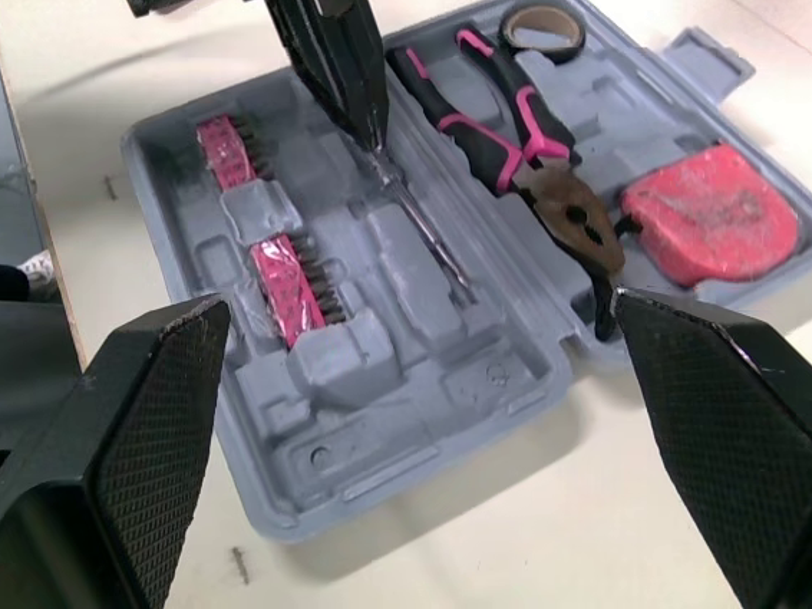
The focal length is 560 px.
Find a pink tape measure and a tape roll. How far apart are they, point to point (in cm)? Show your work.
Pink tape measure: pixel (707, 214), depth ≈ 21.9 cm
Tape roll: pixel (541, 28), depth ≈ 29.6 cm
Offset in the image plane ≈ 11.5 cm
Depth offset = 29.6 - 21.9 = 7.7 cm
Straight-line distance = √(offset in the image plane² + depth offset²) = √(11.5² + 7.7²) = 13.8 cm
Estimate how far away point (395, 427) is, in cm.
19.7
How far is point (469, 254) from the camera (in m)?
0.221
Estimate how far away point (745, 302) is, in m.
0.206
